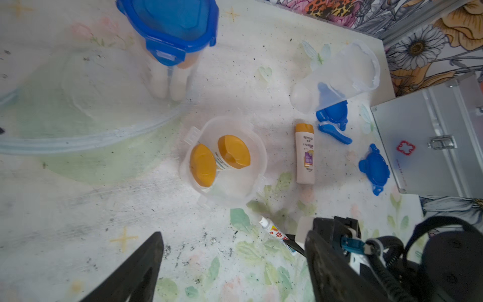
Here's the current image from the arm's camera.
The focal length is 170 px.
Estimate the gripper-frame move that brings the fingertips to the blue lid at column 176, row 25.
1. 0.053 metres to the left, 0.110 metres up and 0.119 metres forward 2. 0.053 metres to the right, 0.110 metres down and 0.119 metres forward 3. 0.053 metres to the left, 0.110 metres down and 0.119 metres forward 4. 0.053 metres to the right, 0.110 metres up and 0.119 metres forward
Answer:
1
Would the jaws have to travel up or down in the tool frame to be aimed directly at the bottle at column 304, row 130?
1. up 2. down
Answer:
2
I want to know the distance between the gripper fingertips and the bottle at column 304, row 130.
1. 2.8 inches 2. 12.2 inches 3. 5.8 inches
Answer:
2
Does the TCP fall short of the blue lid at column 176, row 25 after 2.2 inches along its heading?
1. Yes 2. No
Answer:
1
